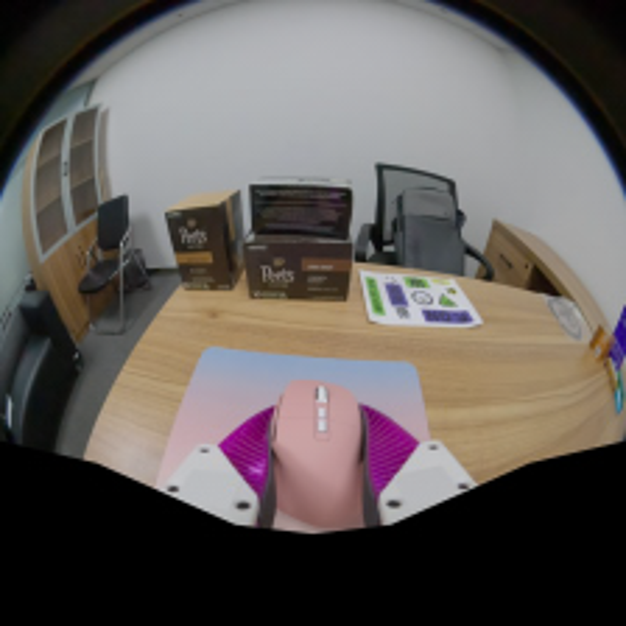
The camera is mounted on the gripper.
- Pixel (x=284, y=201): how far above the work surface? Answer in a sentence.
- It's 14.9 centimeters up.
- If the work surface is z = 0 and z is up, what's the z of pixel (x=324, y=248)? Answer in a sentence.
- It's 8.9 centimeters up.
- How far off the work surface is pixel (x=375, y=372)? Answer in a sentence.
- Its height is 0.0 centimeters.
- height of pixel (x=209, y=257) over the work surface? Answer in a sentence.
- Its height is 6.4 centimeters.
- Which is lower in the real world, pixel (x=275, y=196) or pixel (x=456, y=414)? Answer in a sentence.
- It's pixel (x=456, y=414).
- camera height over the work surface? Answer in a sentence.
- The camera is at 22.7 centimeters.
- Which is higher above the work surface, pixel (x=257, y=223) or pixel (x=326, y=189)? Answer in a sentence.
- Pixel (x=326, y=189) is higher.
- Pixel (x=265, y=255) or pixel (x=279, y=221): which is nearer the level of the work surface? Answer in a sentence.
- Pixel (x=265, y=255) is lower.
